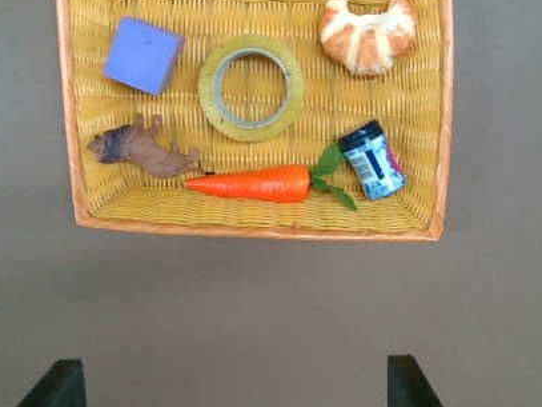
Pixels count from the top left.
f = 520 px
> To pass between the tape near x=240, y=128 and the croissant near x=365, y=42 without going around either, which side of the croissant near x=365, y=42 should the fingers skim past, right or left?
left
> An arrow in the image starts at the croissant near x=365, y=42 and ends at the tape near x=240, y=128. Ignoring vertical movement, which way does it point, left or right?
left
